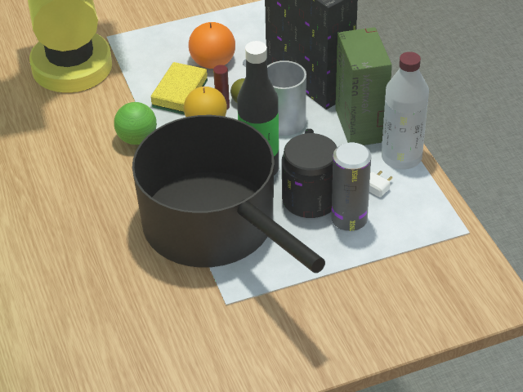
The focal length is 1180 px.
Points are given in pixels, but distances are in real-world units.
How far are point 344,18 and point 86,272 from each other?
549mm

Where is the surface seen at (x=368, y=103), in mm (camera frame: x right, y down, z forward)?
(161, -140, 1779)

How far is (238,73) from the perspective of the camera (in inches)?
77.61

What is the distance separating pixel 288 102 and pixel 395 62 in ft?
5.28

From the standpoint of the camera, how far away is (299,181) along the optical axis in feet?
5.50

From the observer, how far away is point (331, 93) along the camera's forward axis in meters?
1.89

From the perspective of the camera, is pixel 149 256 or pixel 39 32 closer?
pixel 149 256

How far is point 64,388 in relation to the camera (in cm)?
153.0

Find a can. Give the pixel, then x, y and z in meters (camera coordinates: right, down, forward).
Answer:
(350, 186), at (0.125, -0.013, 1.641)

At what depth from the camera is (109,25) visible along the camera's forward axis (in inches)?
81.80

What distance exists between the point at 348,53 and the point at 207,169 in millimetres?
276

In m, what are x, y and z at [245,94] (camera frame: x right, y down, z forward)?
(-0.023, -0.146, 1.689)

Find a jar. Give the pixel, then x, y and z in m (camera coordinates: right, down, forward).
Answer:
(308,175), at (0.067, -0.030, 1.667)

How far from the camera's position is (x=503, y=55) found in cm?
337.9

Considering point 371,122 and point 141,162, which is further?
point 371,122

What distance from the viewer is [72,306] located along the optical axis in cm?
162.7

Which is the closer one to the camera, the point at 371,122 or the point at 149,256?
the point at 149,256

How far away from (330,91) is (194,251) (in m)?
0.40

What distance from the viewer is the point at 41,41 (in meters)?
1.87
